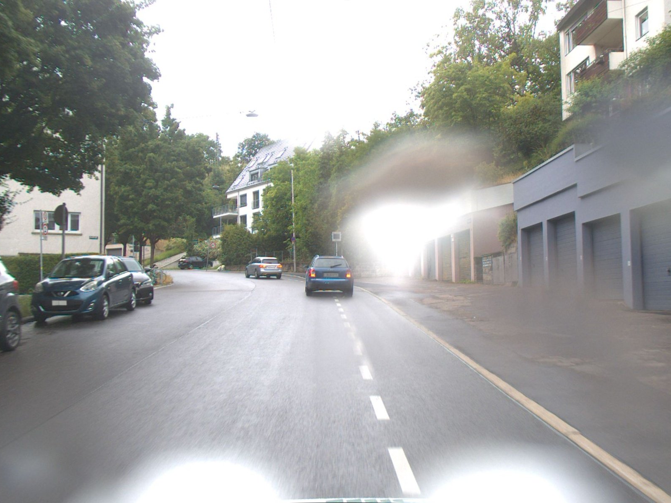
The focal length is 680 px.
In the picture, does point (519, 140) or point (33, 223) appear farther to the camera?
point (33, 223)

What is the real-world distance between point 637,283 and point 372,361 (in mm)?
9436

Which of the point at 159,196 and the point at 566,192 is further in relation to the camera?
the point at 159,196

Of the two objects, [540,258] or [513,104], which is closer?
[540,258]

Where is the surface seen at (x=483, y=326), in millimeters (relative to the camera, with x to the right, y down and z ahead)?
(3008, 1443, 13689)

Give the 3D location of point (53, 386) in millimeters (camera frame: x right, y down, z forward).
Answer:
(-3246, 1485, 7842)

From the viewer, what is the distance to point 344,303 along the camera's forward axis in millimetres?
20539

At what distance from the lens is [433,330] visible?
523 inches

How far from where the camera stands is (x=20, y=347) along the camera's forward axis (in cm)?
1169

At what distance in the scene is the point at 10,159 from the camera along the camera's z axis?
16.8 m

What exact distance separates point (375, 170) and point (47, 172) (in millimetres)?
49425

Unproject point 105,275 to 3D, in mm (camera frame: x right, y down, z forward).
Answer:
(-5731, 572, 16935)

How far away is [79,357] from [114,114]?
778 cm

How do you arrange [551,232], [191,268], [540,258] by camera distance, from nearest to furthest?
[551,232]
[540,258]
[191,268]

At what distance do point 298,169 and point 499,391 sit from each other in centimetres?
6223

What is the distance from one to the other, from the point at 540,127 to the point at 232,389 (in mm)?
29993

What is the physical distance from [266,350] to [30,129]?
9753 millimetres

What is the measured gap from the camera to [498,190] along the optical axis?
32.3 m

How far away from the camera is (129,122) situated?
18.7 meters

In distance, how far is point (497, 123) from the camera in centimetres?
3871

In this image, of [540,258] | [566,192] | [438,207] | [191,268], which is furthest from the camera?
[191,268]

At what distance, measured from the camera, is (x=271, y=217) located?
223ft

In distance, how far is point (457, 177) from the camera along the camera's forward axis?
156ft
